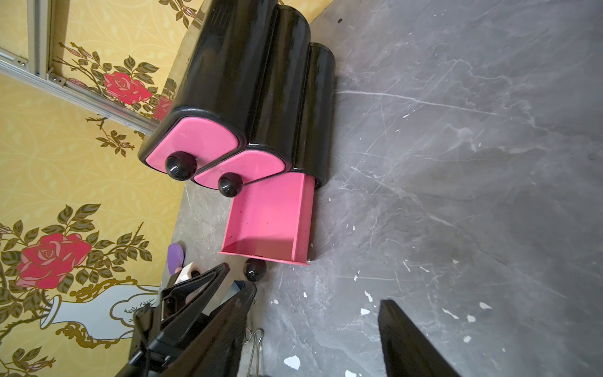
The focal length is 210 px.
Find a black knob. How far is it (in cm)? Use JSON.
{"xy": [181, 161], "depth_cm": 22.7}
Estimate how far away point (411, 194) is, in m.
0.210
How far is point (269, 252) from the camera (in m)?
0.302
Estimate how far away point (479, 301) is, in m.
0.155
